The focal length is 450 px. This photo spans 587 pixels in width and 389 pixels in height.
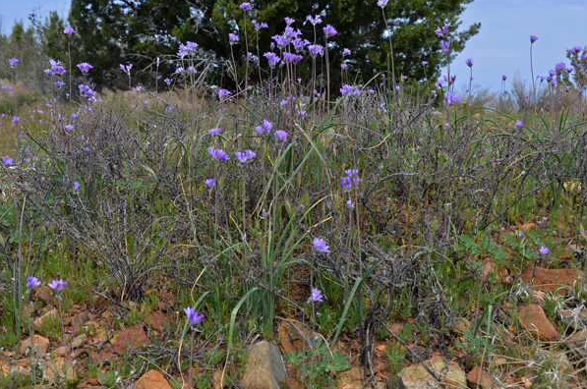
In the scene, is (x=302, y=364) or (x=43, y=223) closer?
(x=302, y=364)

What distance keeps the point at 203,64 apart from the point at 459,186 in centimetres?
833

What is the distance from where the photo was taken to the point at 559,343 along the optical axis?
7.05ft

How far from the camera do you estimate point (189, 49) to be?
3.25 m

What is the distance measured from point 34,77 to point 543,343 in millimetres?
17519

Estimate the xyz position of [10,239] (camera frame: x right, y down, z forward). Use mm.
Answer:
(-1764, 279, 2757)

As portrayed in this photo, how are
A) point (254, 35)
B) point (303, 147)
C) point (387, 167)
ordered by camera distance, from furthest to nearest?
point (254, 35), point (387, 167), point (303, 147)

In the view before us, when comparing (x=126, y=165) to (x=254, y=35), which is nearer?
(x=126, y=165)

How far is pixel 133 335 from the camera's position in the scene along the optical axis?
7.15 feet

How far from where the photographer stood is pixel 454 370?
78.2 inches

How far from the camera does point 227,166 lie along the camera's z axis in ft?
9.66

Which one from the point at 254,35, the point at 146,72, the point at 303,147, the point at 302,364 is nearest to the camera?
the point at 302,364

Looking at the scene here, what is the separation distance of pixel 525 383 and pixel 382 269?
77cm

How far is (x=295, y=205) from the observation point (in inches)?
96.7

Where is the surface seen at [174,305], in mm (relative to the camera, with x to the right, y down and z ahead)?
(-602, 563, 2278)

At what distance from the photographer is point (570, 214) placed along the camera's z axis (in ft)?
9.92

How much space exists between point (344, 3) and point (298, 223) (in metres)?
8.56

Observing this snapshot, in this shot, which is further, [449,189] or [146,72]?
[146,72]

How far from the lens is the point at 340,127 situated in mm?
3423

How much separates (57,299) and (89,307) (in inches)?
8.1

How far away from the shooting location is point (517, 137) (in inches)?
128

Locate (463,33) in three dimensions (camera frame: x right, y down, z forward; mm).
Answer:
(4625, -4383, 12416)

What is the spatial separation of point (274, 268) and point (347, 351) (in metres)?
0.51
